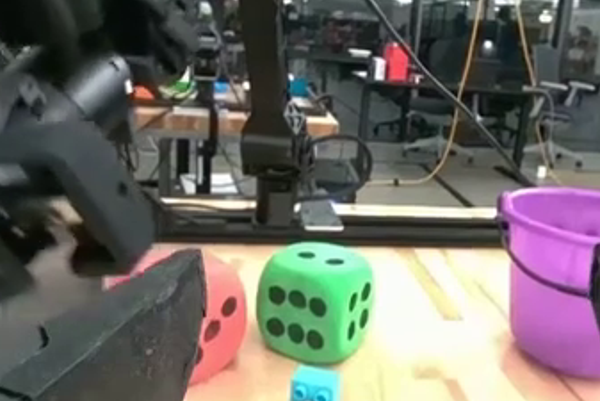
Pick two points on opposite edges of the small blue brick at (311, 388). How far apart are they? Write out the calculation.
Physical span: about 3.4 cm
Edge pixels: (290, 385), (339, 393)
Apparent span = sqrt((339 - 290)^2 + (393 - 385)^2) = 50 px
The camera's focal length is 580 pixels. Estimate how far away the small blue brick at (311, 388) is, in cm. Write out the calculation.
Depth = focal length * physical span / apparent span = 580 * 3.4 / 50 = 39.4 cm
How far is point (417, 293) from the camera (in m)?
0.630
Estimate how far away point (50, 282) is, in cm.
22.7
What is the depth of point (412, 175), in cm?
415.0
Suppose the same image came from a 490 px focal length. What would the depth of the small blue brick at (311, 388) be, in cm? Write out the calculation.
Depth = focal length * physical span / apparent span = 490 * 3.4 / 50 = 33.3 cm
